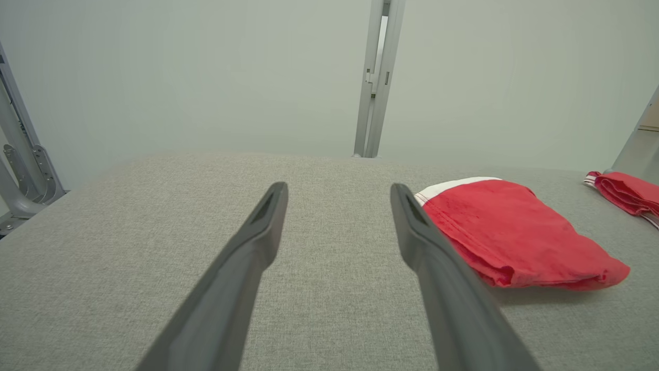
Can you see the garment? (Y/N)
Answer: Y
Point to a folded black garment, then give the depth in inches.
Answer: I don't see the folded black garment anywhere in the frame.
